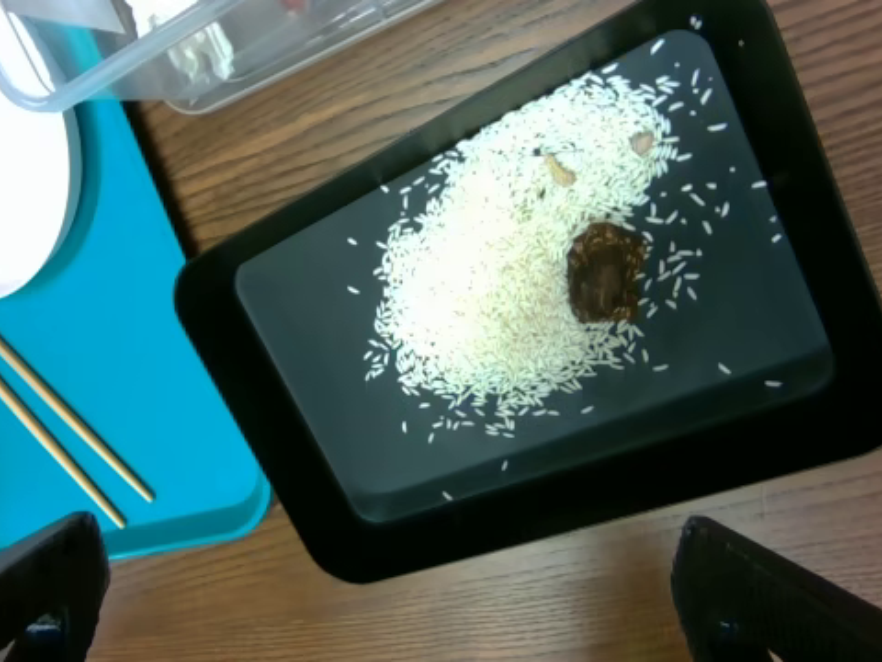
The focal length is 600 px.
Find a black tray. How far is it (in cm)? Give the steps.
Pixel: (785, 319)
Endpoints: (239, 423), (836, 195)
Span in the image = √((836 - 239)² + (423 - 195)²) = 639 px
True span ≈ 27.0 cm
Distance = focal length × true span / span in the image = 600 × 27.0 / 639 = 25.4 cm
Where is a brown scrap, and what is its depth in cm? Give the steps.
Pixel: (605, 256)
Endpoints: (607, 223), (607, 320)
Span in the image = 320 - 223 = 97 px
True span ≈ 4.3 cm
Distance = focal length × true span / span in the image = 600 × 4.3 / 97 = 26.6 cm
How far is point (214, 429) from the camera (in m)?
0.35
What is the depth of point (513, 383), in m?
0.29
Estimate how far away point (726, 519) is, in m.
0.28
